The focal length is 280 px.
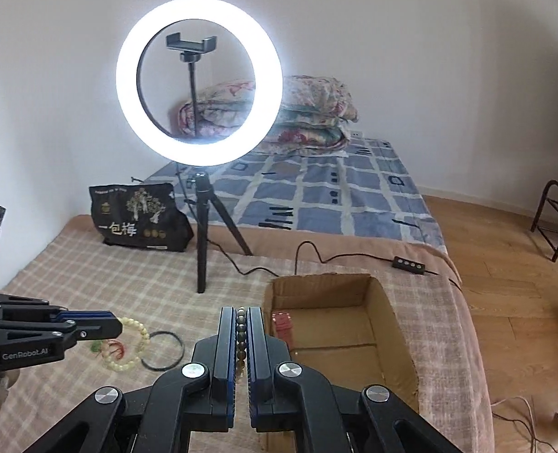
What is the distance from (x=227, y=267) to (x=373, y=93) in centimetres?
133.4

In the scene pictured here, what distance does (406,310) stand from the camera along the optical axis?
0.422m

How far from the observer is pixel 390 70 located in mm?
1275

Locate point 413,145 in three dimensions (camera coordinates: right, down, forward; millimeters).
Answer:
(794, -471, 1466)

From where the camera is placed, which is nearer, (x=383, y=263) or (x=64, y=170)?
(x=383, y=263)

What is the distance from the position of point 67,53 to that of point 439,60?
1674mm

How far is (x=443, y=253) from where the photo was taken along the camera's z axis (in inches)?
21.84

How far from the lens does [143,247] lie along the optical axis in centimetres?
56.1

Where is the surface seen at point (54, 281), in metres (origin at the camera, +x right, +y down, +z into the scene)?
(-0.480, 0.114, 0.456)

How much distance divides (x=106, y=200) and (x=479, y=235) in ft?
5.251

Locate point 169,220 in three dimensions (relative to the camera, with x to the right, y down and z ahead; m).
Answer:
(-0.217, -0.013, 0.532)

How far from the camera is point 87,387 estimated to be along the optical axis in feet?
0.917

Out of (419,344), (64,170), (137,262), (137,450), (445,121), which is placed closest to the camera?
(137,450)

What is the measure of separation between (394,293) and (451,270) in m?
0.186

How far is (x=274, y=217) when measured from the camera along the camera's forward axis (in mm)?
717

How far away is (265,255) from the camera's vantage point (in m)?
0.554

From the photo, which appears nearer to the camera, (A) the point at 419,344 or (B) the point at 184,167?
(A) the point at 419,344

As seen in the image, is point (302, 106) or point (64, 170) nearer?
point (64, 170)

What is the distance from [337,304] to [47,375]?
18.91 inches

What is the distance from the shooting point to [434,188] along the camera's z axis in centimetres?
155.5

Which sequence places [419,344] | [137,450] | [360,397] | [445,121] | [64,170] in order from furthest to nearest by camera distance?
[445,121]
[64,170]
[419,344]
[360,397]
[137,450]

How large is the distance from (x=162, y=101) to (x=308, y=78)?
62.2 centimetres

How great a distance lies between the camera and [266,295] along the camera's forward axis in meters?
0.380
